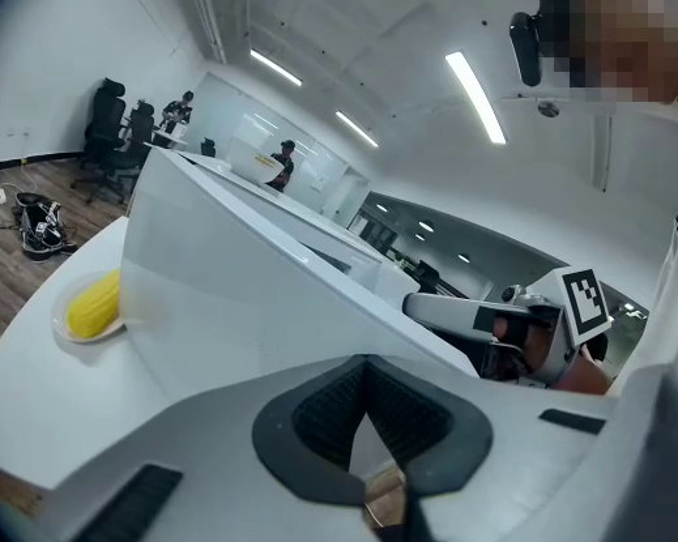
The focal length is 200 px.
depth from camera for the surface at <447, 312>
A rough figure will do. 15 cm
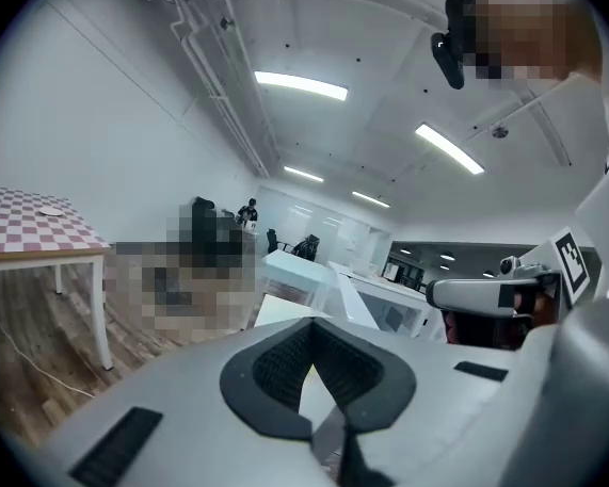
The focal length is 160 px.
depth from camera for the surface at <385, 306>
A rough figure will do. 62 cm
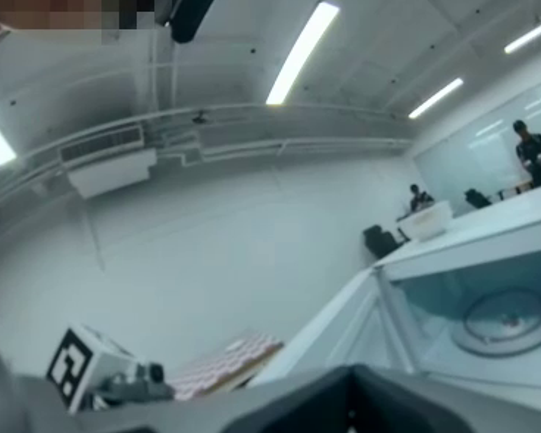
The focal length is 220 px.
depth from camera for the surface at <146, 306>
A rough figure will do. 252 cm
